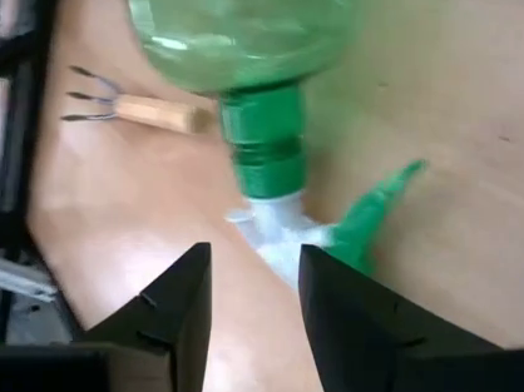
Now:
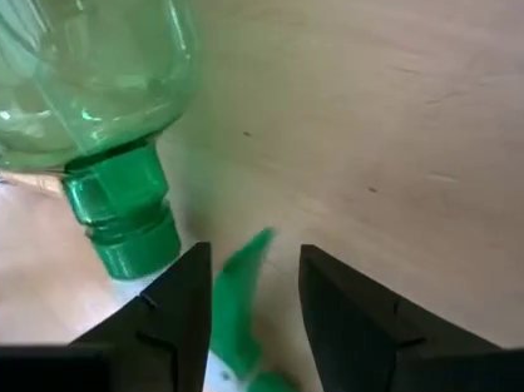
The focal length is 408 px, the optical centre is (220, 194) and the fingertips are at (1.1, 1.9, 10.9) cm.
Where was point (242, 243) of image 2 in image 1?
[371, 180]
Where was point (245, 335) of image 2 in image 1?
[361, 255]
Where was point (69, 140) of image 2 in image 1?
[238, 69]
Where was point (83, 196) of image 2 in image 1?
[240, 119]
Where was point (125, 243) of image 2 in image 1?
[264, 167]
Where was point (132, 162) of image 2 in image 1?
[280, 98]
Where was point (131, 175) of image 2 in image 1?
[281, 108]
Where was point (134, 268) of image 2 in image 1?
[268, 190]
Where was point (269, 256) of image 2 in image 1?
[409, 187]
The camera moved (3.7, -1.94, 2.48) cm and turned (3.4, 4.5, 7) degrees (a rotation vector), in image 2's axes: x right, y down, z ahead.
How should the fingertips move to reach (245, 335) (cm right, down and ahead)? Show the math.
In image 1: (361, 255)
Lens distortion: small
Without the rotation = (361, 255) rotated by (-3.4, -4.5, -7) degrees = (335, 263)
Shift in x = 335 - 245 = 90 px
Pixels from centre = 335 - 220 = 115 px
Depth = (focal length × move right - pixels from centre × move ahead) / shift = (408 × 3.7 - 115 × 2.48) / 90 = (1509.6 - 285.2) / 90 = 1224.4 / 90 = 13.6 cm
Right of the camera = (x - centre x) × depth / focal length = (245 - 220) × 13.6 / 408 = 0.8 cm
Down from the camera = (y - centre y) × depth / focal length = (335 - 194) × 13.6 / 408 = 4.7 cm
From the fingertips = (right, down, depth) - fingertips = (0.8, 4.7, 13.6) - (1.1, 1.9, 10.9) = (-0.3, 2.8, 2.7) cm
Would the fingertips close on that exact spot? no
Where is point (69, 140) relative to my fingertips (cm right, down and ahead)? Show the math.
In image 1: (238, 69)
Lens distortion: small
Without the rotation = (238, 69) rotated by (-3.4, -4.5, -7) degrees = (192, 96)
Shift in x = 192 - 69 = 123 px
Pixels from centre = 192 - 220 = -28 px
Depth = (focal length × move right - pixels from centre × move ahead) / shift = (408 × 3.7 - (-28) × 2.48) / 123 = (1509.6 - (-69.44)) / 123 = 1579.04 / 123 = 12.8 cm
Right of the camera = (x - centre x) × depth / focal length = (69 - 220) × 12.8 / 408 = -4.7 cm
Down from the camera = (y - centre y) × depth / focal length = (140 - 194) × 12.8 / 408 = -1.7 cm
From the fingertips = (right, down, depth) - fingertips = (-4.7, -1.7, 12.8) - (1.1, 1.9, 10.9) = (-5.8, -3.6, 1.9) cm
Would the fingertips close on that exact spot? no
